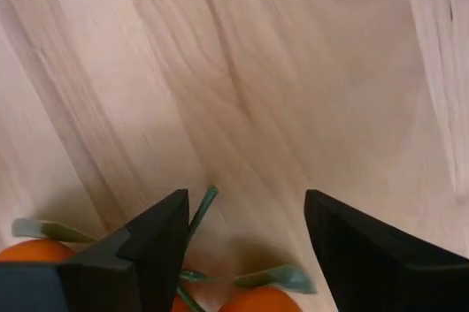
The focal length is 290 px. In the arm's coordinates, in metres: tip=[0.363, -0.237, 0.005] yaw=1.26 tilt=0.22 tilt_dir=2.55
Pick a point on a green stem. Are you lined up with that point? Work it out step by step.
Green stem: pixel (197, 214)
Going straight down, the gripper lands at: (244, 201)
Offset right in the image ≈ -0.019 m
Offset up in the image ≈ -0.005 m
Image right, in the arm's axes = (cos(yaw), sin(yaw)) = (cos(1.26), sin(1.26)) = (0.306, 0.952)
Image up, in the arm's axes = (-sin(yaw), cos(yaw)) = (-0.952, 0.306)
Move = offset right × image right + offset up × image up = -0.019 × (0.306, 0.952) + (-0.005) × (-0.952, 0.306) = (-0.001, -0.020) m
Target = tip + move = (0.363, -0.237) + (-0.001, -0.020) = (0.362, -0.257) m
Distance to move = √((-0.001)² + (-0.020)²) = 0.02002 m
Lined up (within 0.02 m)? 0.02002 ≥ 0.02, so no
